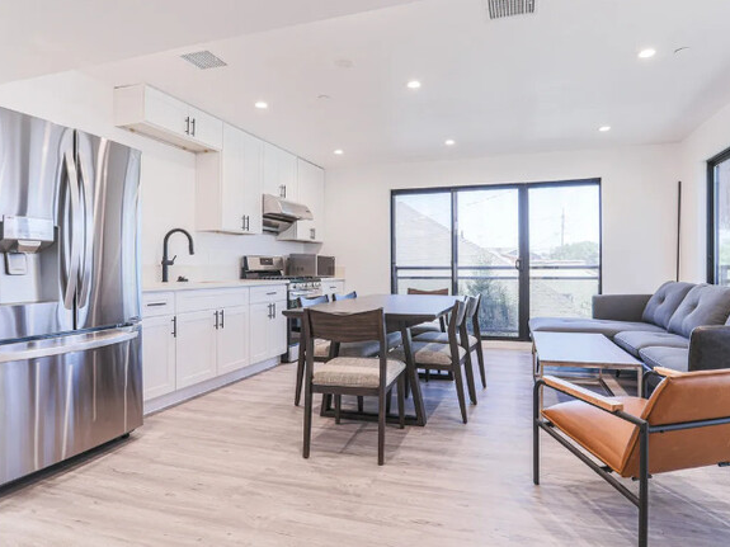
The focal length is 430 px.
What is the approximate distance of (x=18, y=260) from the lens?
213cm

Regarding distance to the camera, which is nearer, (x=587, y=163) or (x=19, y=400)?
(x=19, y=400)

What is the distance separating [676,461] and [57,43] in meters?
3.36

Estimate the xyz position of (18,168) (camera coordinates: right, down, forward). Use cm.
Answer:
(-166, -51, 212)

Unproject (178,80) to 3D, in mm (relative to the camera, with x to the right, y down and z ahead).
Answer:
(-1445, -1501, 3378)

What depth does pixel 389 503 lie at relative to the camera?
6.24ft

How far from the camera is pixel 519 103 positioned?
3762mm

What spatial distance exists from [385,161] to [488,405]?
3.90 meters

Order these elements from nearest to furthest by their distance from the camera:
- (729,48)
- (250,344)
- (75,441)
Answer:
(75,441) < (729,48) < (250,344)

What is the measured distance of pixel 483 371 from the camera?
3.68 metres

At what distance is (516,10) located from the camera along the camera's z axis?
2.37m

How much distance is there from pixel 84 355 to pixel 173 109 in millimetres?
2289

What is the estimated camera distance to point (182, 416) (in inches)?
123

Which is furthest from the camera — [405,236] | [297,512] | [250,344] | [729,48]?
[405,236]

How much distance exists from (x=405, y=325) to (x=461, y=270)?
11.5 ft

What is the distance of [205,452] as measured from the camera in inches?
98.4

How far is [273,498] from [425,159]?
4.85m

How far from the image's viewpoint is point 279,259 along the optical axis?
574 centimetres

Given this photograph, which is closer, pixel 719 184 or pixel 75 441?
pixel 75 441

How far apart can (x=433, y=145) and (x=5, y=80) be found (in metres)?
3.93

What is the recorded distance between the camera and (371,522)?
1.76 metres

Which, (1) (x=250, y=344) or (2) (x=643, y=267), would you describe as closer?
(1) (x=250, y=344)

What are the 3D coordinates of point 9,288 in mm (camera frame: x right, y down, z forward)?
(-1680, 72, 2095)
